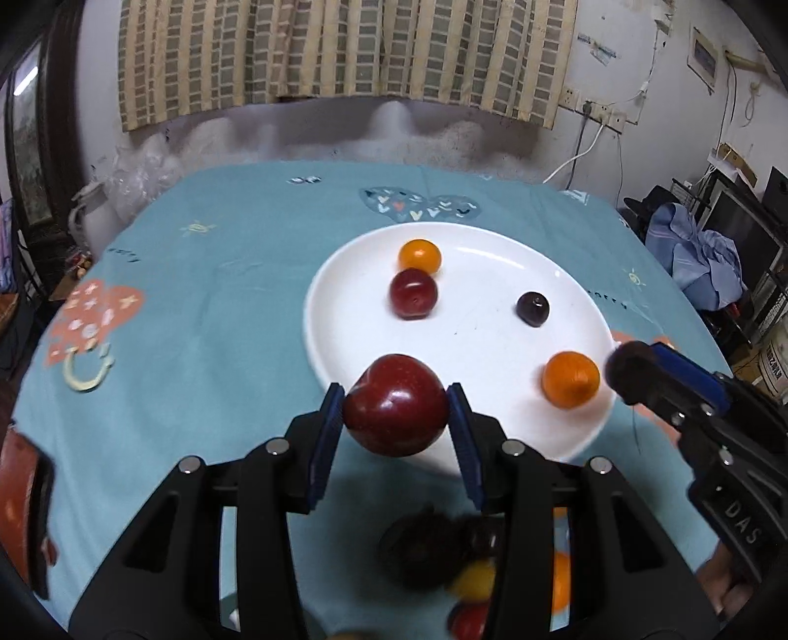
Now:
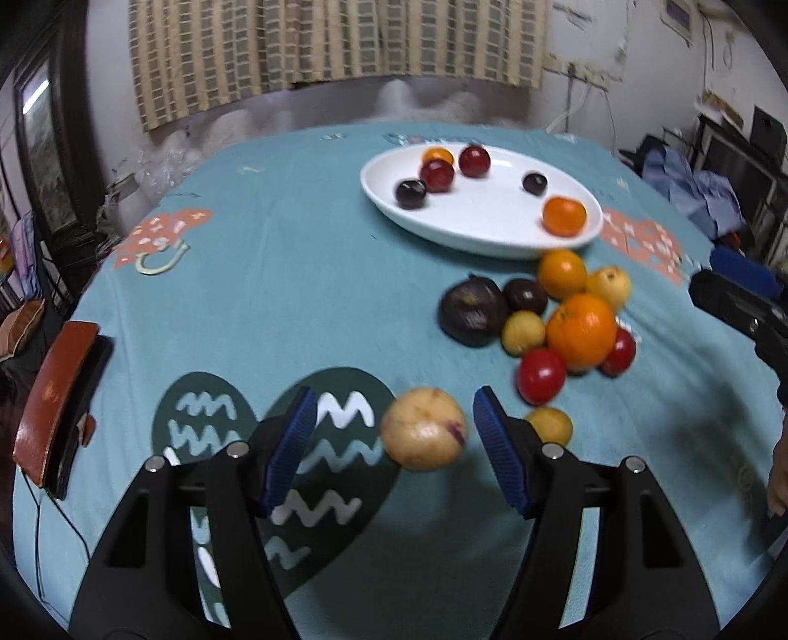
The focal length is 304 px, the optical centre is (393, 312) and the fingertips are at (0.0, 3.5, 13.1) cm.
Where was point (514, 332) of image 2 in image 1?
[460, 588]
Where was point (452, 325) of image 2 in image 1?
[393, 565]
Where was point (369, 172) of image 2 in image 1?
[326, 274]
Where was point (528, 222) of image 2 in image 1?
[521, 378]
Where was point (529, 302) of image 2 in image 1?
[489, 550]
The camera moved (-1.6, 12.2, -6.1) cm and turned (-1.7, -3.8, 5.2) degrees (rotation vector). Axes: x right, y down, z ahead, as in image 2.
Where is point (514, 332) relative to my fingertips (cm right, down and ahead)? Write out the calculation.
Match in image 1: (460, 588)
Lens distortion: too large to triangulate
Depth by eye ~ 16.6 cm
Right of the camera ~ 7.0 cm
Down from the camera ~ 1.2 cm
Offset = (right, down, depth) - fingertips = (7.0, 1.2, 16.6) - (0.0, 3.5, 13.1) = (7.0, -2.3, 3.5) cm
Is that point where the fingertips would close? no
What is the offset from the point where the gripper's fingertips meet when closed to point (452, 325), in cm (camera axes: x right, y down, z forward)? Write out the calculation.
Match in image 1: (393, 565)
Lens distortion: too large to triangulate
Depth by eye ~ 17.6 cm
Right of the camera = (x - centre x) * depth / focal length = (452 - 393) * 17.6 / 304 = 3.4 cm
Down from the camera = (y - centre y) * depth / focal length = (325 - 312) * 17.6 / 304 = 0.8 cm
Offset = (right, down, depth) - fingertips = (3.4, 0.8, 17.6) - (0.0, 3.5, 13.1) = (3.4, -2.7, 4.5) cm
Is that point where the fingertips would close? no
